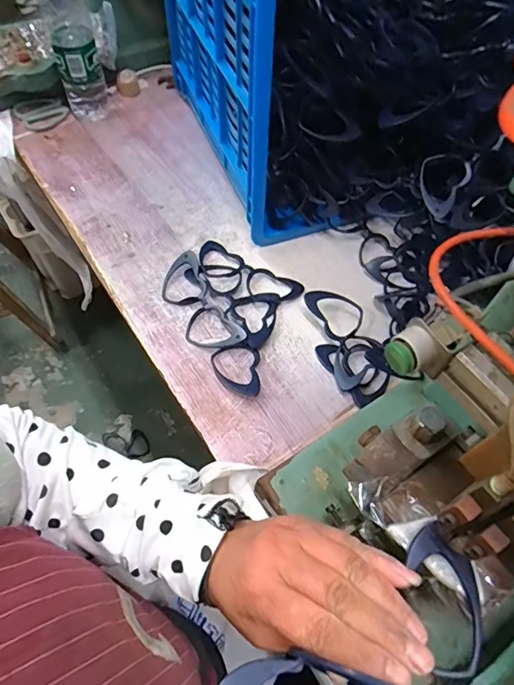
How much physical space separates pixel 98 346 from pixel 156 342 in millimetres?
895

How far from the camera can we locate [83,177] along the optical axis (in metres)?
0.694

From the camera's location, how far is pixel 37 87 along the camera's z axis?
29.43 inches

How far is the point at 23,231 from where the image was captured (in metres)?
1.212

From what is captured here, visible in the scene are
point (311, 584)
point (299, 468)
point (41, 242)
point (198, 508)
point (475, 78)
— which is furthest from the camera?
point (41, 242)

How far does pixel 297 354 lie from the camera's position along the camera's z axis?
54.7 cm

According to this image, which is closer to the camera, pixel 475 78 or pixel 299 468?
pixel 299 468

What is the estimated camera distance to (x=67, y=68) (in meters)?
0.686

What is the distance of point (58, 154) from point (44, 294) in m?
0.826

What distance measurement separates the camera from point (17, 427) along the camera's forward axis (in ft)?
1.079

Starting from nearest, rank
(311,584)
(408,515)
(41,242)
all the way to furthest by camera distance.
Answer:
(311,584) < (408,515) < (41,242)

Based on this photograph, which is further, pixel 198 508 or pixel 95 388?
pixel 95 388

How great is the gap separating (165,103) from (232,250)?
0.374m

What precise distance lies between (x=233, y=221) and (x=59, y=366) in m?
0.900

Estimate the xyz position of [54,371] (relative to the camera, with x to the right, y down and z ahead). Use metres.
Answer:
(-0.587, 0.085, 1.326)

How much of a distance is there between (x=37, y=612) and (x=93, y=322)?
1.242m

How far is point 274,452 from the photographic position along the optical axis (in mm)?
478

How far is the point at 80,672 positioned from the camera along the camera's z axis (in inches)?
8.38

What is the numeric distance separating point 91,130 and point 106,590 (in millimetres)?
718

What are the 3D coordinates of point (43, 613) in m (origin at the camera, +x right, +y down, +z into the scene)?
(-0.102, 0.130, 0.218)

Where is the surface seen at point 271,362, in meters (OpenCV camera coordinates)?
(0.017, 0.024, 0.539)

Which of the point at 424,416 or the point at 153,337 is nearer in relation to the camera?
the point at 424,416

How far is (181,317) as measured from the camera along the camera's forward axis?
0.563 metres
